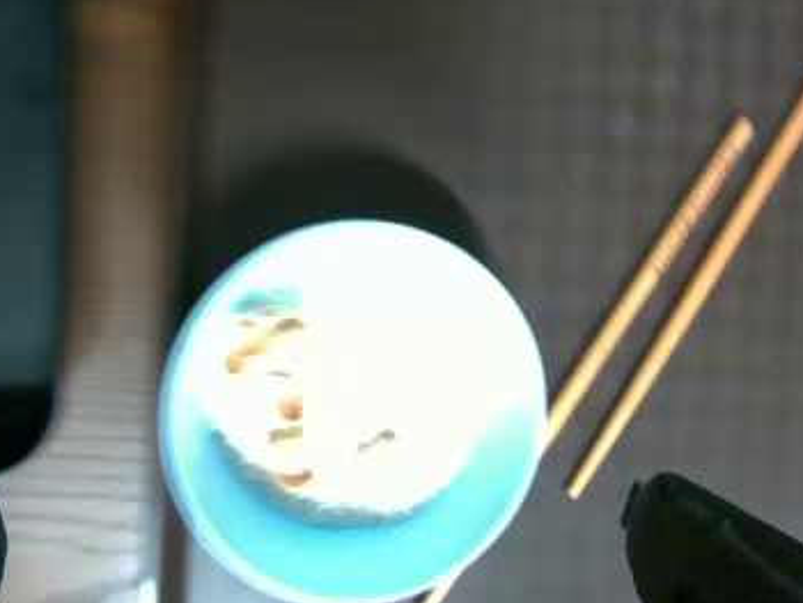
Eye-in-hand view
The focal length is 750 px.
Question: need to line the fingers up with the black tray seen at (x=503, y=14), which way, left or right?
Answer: right

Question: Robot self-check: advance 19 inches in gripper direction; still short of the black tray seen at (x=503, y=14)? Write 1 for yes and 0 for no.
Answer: 0

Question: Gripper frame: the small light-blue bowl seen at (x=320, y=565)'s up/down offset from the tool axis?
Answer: down 5.1 inches

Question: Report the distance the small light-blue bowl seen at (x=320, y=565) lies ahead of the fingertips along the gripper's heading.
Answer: 4.2 inches

